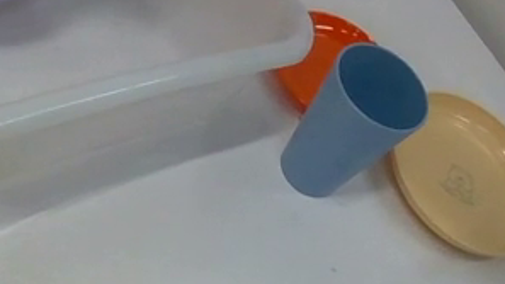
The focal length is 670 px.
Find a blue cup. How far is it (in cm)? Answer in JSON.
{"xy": [357, 113], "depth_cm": 49.9}
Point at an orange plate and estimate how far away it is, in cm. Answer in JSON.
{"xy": [301, 79], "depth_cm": 66.1}
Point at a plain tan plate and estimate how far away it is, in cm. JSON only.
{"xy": [465, 172], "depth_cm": 71.9}
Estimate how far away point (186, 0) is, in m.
0.596
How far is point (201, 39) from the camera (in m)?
0.596
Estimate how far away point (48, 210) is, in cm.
49.1
